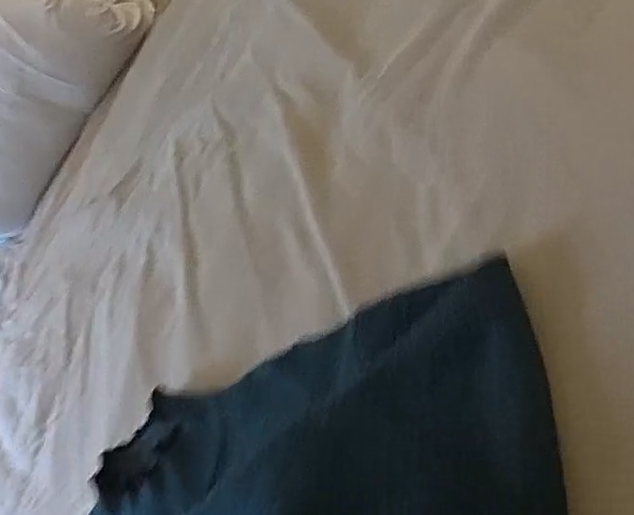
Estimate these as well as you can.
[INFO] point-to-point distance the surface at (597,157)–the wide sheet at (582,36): 72 millimeters
